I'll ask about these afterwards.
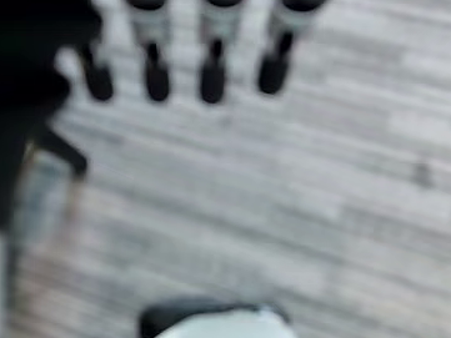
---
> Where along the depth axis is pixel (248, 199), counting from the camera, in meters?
0.565 metres
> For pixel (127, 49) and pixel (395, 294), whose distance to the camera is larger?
pixel (127, 49)
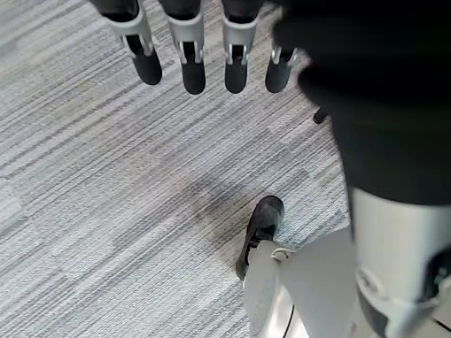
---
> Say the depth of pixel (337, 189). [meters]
0.639 metres
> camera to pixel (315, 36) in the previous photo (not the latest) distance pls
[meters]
0.630 metres
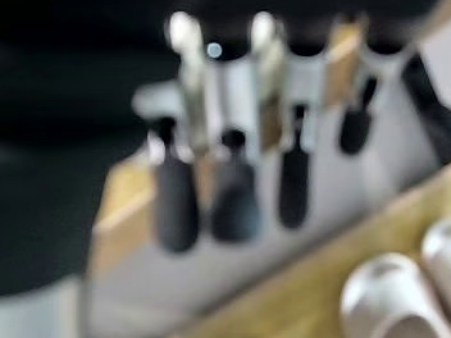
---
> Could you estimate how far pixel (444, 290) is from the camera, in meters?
0.333 metres
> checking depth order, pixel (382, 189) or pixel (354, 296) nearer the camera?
pixel (354, 296)
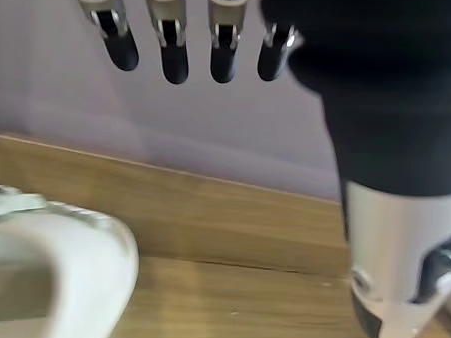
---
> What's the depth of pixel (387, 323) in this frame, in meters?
0.112 metres
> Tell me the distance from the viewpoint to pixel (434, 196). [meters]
0.075 metres
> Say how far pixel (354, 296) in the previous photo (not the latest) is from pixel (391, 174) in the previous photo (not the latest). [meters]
0.155 metres
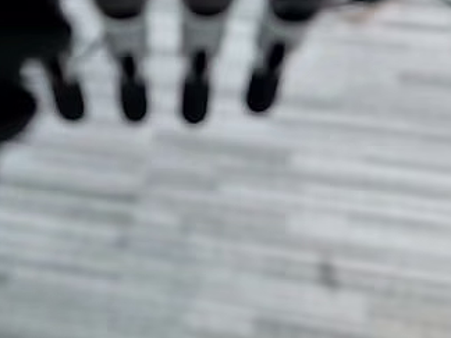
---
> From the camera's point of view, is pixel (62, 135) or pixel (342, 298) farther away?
pixel (62, 135)
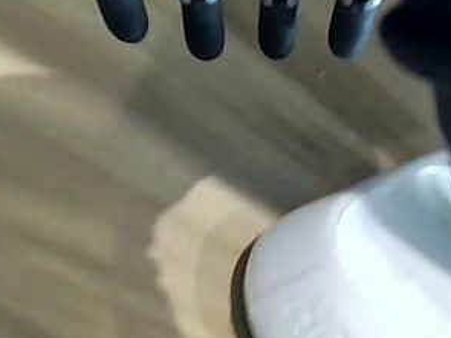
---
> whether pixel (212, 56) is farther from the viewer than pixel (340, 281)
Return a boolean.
true
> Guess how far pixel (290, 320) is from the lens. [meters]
0.144 metres
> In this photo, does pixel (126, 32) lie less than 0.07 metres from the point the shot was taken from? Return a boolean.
false
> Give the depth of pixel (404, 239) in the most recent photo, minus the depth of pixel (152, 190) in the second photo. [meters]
-0.446 metres
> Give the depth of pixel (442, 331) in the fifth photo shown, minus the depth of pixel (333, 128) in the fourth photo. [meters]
0.493 metres
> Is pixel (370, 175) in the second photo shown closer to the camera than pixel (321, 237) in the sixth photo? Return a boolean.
true
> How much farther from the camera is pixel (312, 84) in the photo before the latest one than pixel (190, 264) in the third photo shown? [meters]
0.249 metres
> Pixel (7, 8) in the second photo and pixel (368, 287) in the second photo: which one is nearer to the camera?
pixel (368, 287) in the second photo
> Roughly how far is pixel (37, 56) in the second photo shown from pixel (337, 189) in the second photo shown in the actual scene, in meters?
0.751 metres
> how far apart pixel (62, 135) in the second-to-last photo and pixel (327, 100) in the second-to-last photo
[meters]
0.435 metres
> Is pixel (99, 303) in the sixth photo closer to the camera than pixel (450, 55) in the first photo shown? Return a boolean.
true
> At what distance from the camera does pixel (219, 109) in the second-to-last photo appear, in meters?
0.725 metres
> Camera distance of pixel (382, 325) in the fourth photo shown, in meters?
0.114 metres
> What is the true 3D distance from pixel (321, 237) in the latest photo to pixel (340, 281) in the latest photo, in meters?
0.015 metres
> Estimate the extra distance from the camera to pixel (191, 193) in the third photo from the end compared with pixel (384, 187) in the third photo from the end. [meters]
0.228 metres
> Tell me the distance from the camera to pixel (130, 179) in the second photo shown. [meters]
0.606 metres
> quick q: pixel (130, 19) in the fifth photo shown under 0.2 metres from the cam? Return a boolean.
true
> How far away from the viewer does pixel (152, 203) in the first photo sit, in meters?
0.565 metres
